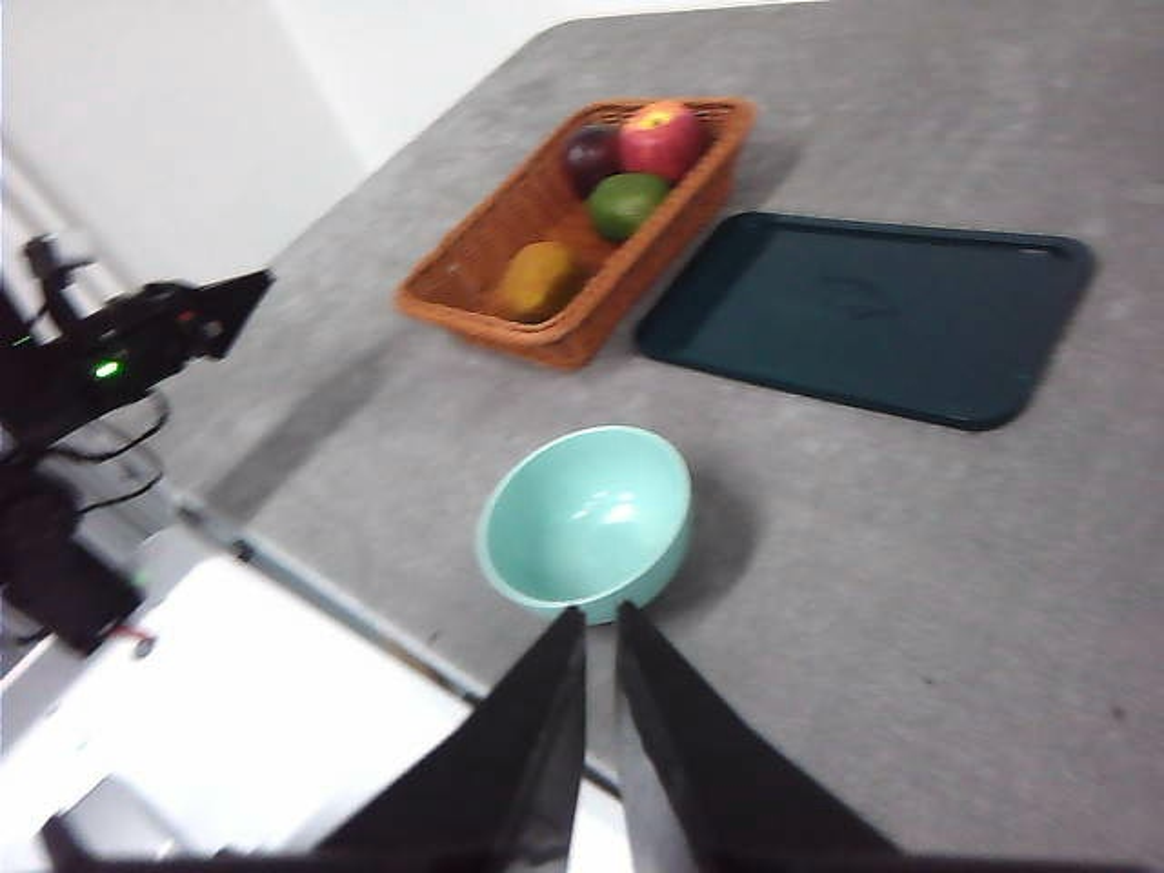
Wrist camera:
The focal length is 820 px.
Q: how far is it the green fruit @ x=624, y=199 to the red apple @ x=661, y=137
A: They're about 0.060 m apart.
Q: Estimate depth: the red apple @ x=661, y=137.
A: Roughly 0.649 m from the viewpoint.
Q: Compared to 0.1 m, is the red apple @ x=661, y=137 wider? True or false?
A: False.
